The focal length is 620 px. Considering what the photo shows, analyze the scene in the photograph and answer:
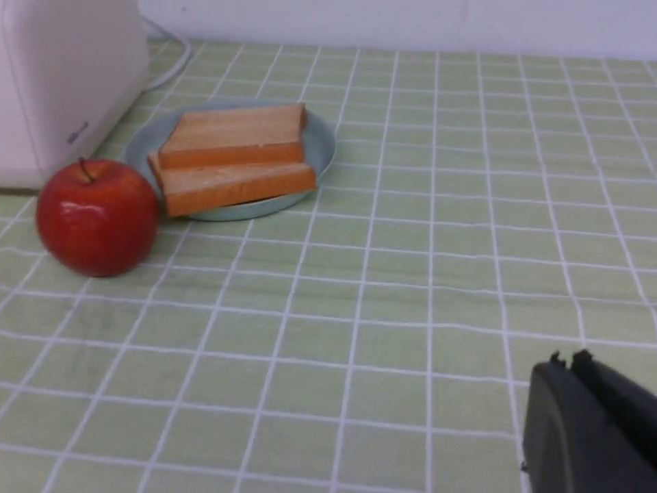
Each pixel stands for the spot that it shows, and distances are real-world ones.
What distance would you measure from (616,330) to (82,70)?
1.451 ft

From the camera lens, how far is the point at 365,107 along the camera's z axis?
64.4 centimetres

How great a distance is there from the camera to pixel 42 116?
0.463 meters

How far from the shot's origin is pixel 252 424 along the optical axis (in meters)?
0.339

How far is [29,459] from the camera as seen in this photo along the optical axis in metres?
0.323

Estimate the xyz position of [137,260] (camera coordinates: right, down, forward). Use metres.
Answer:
(-0.134, 0.010, 0.436)

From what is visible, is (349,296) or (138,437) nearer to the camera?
(138,437)

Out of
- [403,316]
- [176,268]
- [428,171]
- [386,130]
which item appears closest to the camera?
[403,316]

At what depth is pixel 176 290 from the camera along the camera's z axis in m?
0.427

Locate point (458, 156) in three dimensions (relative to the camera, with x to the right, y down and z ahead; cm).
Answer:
(11.8, -8.2, 56.6)

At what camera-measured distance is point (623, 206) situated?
49.9 centimetres

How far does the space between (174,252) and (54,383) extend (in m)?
0.132

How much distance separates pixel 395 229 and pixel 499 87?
28.3 centimetres

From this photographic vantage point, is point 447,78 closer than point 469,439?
No

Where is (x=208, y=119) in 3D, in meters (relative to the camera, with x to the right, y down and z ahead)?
(-0.105, -0.111, 0.547)

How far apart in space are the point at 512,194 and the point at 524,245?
69 mm

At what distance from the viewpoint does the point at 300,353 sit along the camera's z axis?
38.0cm

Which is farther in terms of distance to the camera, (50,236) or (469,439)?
(50,236)

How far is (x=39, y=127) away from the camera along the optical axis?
0.465 m

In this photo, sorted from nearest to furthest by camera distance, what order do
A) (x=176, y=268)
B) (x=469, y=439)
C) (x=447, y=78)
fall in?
(x=469, y=439) < (x=176, y=268) < (x=447, y=78)

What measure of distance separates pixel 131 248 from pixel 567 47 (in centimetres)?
58.1

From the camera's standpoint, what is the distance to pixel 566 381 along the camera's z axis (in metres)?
0.099

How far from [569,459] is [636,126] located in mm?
600
